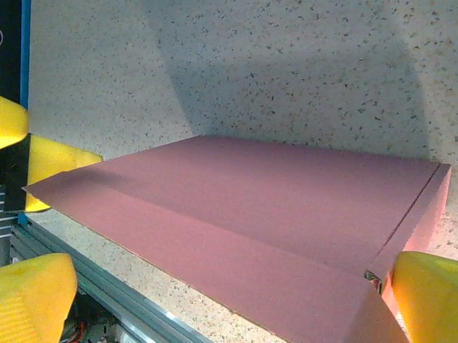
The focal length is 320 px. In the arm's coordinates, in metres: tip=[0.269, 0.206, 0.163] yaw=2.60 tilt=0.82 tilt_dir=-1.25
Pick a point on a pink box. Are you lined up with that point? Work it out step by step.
Pink box: pixel (276, 229)
Spot straight below the gripper: (232, 269)
Offset right in the picture ≈ -0.002 m
Offset up in the picture ≈ 0.007 m
Picture right, in the arm's axes = (cos(yaw), sin(yaw)) = (cos(2.60), sin(2.60)) = (-0.857, 0.516)
Picture up, in the arm's axes = (-sin(yaw), cos(yaw)) = (-0.516, -0.857)
Move = offset right × picture right + offset up × picture up = -0.002 × (-0.857, 0.516) + 0.007 × (-0.516, -0.857) = (-0.002, -0.007) m
Goal = tip + move = (0.269, 0.206) + (-0.002, -0.007) = (0.267, 0.199) m
Distance to move = √((-0.002)² + (-0.007)²) = 0.007 m
Lined up (within 0.02 m)? 0.007 < 0.02, so yes
